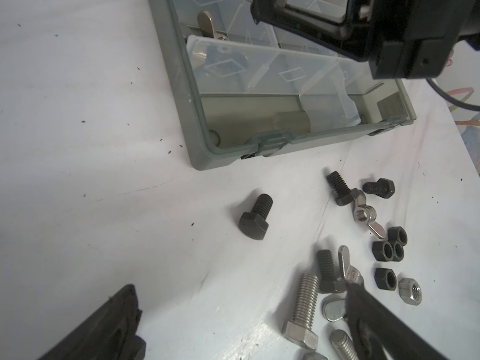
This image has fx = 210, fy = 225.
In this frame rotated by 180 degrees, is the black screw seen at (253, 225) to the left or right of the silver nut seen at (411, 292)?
Right
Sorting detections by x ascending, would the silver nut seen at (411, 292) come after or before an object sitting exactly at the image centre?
After
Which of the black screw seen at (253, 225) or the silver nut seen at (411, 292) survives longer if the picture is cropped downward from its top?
The silver nut
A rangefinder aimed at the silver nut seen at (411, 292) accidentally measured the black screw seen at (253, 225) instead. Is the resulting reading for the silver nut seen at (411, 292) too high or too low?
Too low
